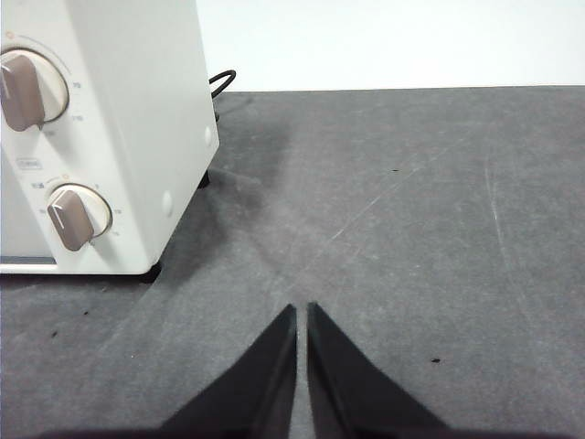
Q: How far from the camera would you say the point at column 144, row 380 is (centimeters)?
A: 23.8 cm
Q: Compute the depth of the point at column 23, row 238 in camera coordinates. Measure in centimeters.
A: 26.6 cm
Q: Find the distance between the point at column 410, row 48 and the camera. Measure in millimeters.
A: 622 mm
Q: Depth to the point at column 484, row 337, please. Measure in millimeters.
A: 253 mm
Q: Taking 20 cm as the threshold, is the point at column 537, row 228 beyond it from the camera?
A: yes
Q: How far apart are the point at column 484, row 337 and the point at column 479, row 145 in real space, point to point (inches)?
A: 11.4 in
